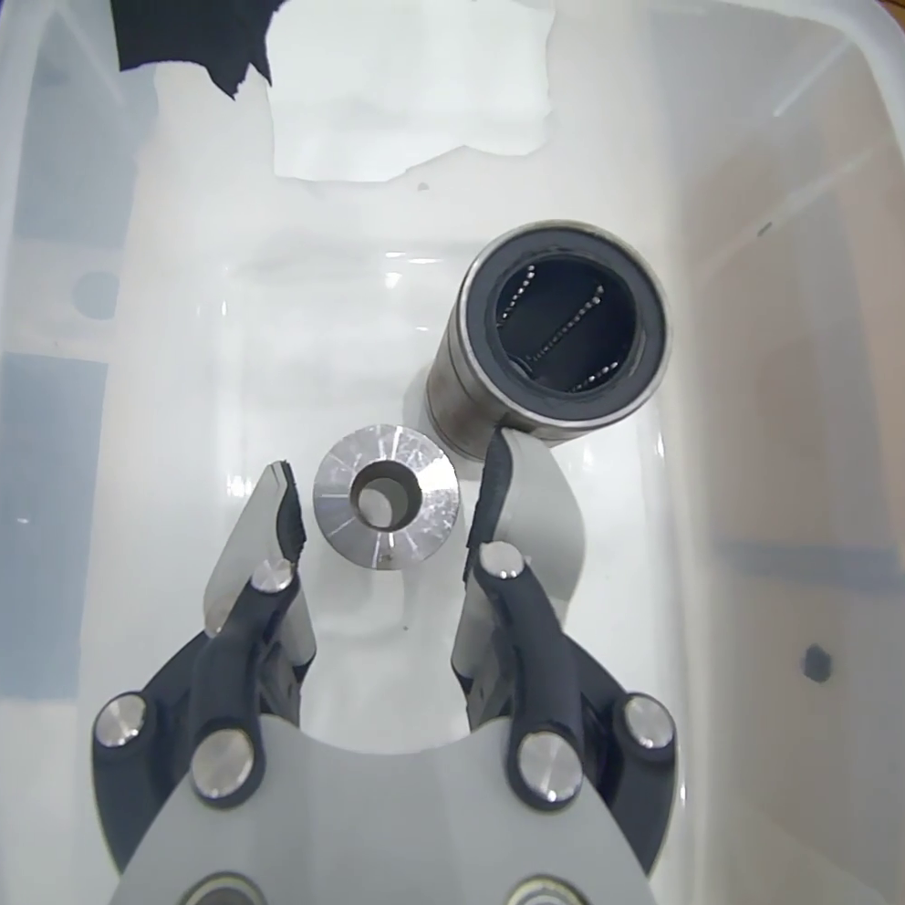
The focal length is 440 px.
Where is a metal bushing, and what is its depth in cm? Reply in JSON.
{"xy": [556, 342], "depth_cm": 12.1}
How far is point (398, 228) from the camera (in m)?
0.174
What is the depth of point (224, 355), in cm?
16.6
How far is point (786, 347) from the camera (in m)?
0.117
